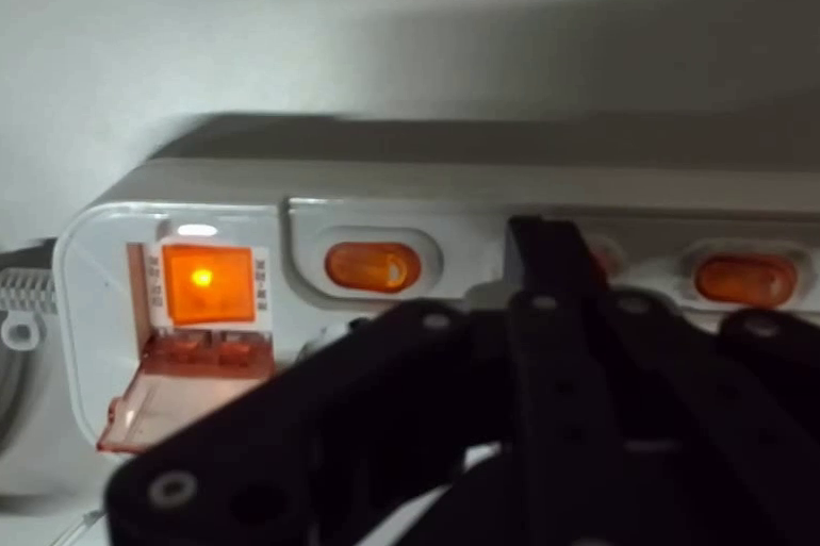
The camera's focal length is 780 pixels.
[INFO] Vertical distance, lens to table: 20 cm
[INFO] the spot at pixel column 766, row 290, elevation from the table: 4 cm
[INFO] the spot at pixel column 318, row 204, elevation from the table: 4 cm
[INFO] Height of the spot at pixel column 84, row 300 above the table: 4 cm
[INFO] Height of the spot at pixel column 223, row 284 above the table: 4 cm
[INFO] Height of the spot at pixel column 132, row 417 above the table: 6 cm
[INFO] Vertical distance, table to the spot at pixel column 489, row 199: 4 cm
